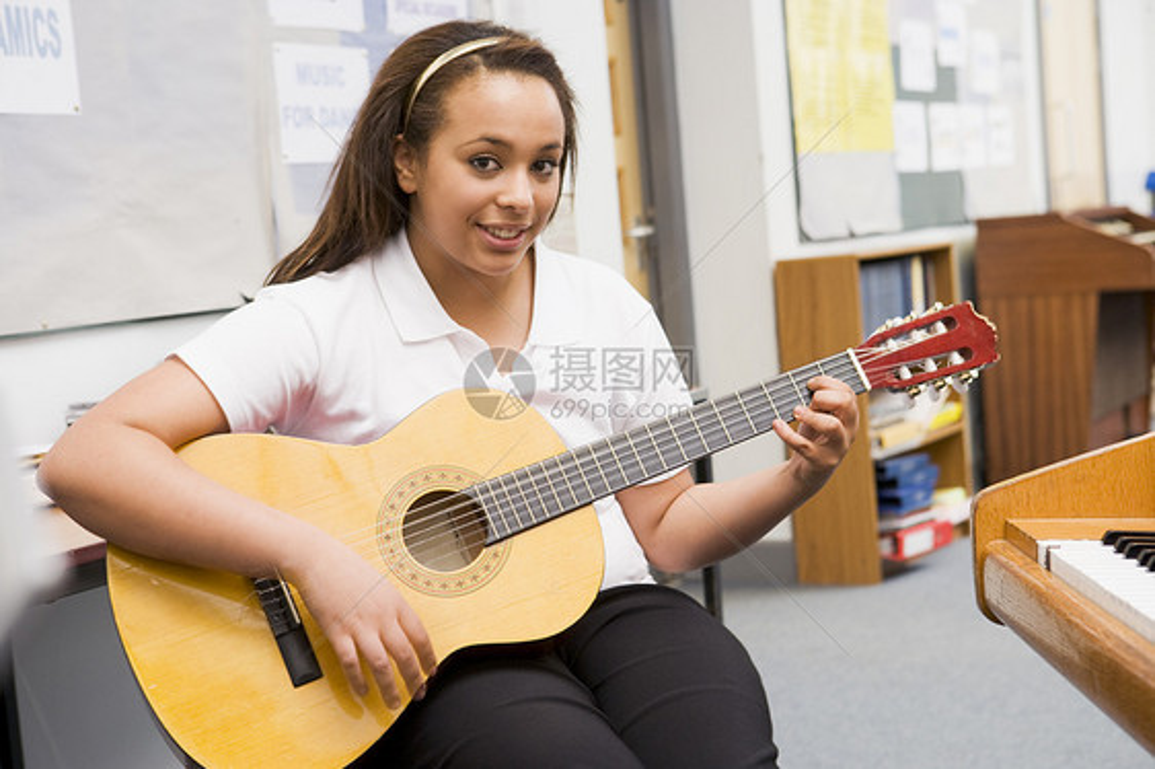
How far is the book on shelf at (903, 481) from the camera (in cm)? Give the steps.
Edges: (875, 476), (939, 476)
True size ≈ 17.5 cm
Apparent size = 939 - 875 = 64 px
Focal length ≈ 1210 px
Distance = focal length · true size / apparent size = 1210 · 17.5 / 64 = 330.9 cm
